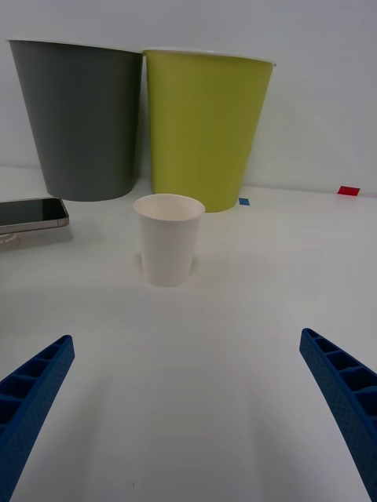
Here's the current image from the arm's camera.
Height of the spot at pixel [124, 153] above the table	0.08 m
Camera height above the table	0.20 m
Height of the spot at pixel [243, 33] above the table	0.27 m
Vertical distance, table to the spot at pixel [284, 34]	0.28 m
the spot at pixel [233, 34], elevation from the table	0.27 m
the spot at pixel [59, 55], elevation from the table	0.21 m
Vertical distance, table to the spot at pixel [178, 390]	0.00 m
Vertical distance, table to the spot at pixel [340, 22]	0.30 m
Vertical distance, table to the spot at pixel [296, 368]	0.00 m
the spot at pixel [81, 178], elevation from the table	0.04 m
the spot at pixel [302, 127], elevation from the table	0.13 m
